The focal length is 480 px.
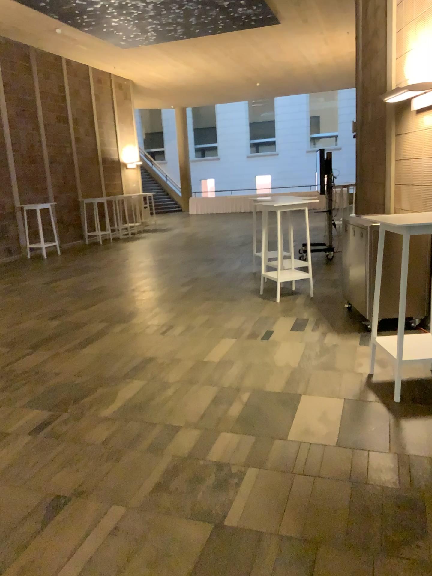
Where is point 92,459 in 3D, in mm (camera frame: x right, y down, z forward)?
(-693, 1000, 2717)

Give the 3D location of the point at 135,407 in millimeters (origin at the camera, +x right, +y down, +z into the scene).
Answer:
(-548, 860, 3297)

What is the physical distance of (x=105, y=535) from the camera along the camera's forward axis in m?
2.12

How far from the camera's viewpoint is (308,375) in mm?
3646

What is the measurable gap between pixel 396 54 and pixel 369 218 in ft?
7.72

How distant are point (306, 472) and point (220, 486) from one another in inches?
17.7

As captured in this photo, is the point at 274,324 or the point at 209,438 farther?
the point at 274,324

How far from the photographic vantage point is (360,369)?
3717 mm

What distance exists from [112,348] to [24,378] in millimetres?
825

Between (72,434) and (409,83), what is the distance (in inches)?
168

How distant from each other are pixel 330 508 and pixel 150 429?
1219mm

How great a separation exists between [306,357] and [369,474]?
63.1 inches

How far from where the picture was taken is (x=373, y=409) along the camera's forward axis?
307 centimetres

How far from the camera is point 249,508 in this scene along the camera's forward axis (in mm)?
2236

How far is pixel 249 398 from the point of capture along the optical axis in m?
3.33

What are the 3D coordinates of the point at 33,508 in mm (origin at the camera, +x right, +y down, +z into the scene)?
(-872, 1091, 2316)

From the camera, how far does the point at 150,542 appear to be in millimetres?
2062

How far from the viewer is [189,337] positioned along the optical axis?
4656 mm

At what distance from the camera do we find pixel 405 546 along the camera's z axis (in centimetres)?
197
